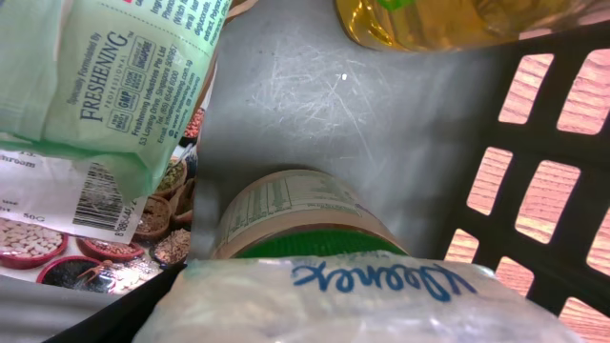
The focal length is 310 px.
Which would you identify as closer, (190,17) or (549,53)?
(190,17)

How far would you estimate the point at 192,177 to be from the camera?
4.55 inches

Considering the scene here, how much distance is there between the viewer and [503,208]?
4.49 inches

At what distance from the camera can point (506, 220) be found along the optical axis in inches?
4.43

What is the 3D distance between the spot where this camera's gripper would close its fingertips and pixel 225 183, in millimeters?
56

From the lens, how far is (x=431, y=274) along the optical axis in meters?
0.06

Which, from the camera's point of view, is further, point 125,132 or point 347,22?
point 347,22

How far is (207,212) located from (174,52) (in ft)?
0.25

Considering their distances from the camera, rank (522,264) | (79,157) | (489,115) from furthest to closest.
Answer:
(489,115) → (522,264) → (79,157)

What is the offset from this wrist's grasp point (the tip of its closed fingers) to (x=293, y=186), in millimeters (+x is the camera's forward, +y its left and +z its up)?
(16, 4, 29)

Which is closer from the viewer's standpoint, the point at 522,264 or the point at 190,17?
the point at 190,17

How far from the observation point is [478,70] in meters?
0.13

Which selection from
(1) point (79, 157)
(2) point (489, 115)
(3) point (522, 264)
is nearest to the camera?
(1) point (79, 157)

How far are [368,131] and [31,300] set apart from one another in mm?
159

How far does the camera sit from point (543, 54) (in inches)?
4.33

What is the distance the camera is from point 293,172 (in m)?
0.13

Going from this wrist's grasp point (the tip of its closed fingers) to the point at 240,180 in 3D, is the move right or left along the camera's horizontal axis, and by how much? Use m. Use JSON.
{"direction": "left", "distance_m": 0.027}

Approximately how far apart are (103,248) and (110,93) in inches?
2.57

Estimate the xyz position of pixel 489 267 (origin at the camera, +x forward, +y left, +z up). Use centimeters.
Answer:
(11.5, -6.9, -3.6)

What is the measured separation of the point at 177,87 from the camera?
0.07 m

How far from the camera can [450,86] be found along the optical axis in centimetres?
13.3

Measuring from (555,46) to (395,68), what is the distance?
54mm

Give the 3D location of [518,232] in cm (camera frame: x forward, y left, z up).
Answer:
(10.7, -7.4, -2.1)

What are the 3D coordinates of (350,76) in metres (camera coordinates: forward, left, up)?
(0.127, -0.018, 0.039)

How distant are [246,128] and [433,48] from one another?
74mm

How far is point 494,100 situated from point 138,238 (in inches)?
5.69

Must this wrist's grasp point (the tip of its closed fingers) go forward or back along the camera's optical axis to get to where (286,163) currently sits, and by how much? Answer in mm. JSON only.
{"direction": "forward", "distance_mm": 37}
